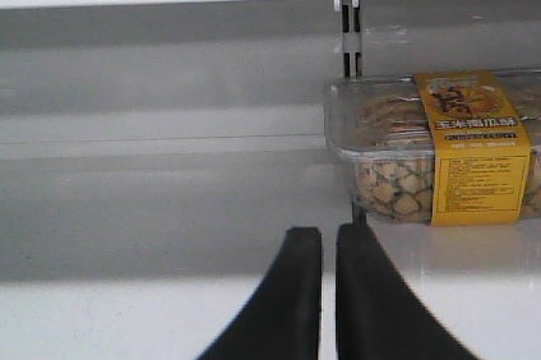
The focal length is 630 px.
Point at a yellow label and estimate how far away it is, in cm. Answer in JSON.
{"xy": [480, 134], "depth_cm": 49.8}
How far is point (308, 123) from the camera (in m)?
0.668
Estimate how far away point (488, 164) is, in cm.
49.5
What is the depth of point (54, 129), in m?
0.679
